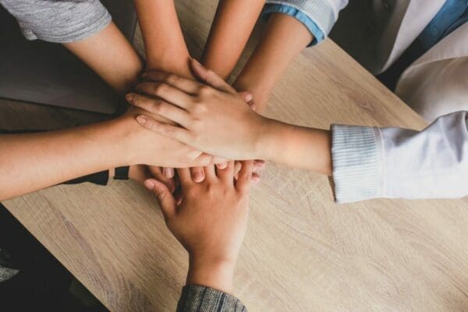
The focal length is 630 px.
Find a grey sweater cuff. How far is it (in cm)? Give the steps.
Location: (356, 163)
Opposite edges: (354, 126), (359, 200)
Size in the image = sqrt((359 - 354)^2 + (200 - 126)^2) = 74 px
Real size: about 10.5 cm
Depth = focal length * real size / size in the image = 630 * 10.5 / 74 = 89.4 cm
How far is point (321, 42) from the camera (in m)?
0.982
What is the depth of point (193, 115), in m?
0.936
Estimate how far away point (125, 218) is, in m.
0.905
